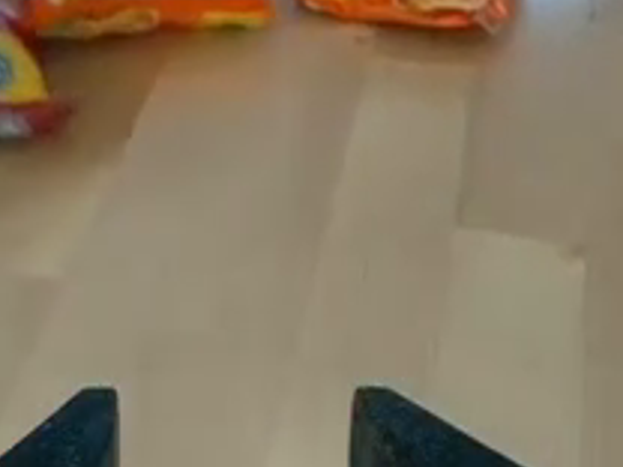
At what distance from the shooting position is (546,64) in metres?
0.46

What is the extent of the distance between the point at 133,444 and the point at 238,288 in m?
0.07

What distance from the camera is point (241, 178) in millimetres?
405

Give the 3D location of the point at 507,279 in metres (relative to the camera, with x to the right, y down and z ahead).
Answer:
(0.069, 0.017, 0.371)

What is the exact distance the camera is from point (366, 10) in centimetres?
46.7

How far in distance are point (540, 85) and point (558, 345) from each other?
0.459 ft

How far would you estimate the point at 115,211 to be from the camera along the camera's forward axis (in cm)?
39.0

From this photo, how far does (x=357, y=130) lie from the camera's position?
425mm

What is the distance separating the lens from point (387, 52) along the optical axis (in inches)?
18.16

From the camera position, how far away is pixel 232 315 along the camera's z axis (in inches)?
14.03

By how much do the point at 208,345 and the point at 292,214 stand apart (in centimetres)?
7.1

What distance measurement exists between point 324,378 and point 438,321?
0.155 feet

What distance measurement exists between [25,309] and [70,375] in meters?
0.04

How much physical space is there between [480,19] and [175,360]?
0.22 m

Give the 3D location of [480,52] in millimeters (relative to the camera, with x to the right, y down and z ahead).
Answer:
(74, -82, 461)

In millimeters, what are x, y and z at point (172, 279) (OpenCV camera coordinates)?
(-54, 18, 368)

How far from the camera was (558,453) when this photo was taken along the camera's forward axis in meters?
0.33

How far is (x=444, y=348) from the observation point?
0.35 m
